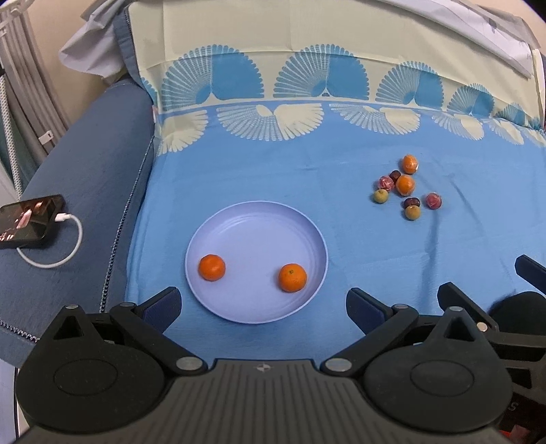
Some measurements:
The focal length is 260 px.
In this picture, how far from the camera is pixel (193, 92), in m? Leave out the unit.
0.563
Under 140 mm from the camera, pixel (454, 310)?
yes
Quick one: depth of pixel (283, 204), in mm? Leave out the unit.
401
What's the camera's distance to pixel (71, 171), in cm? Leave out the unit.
30.7
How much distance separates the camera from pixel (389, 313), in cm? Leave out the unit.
9.4
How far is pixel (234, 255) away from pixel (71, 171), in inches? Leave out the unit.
11.8
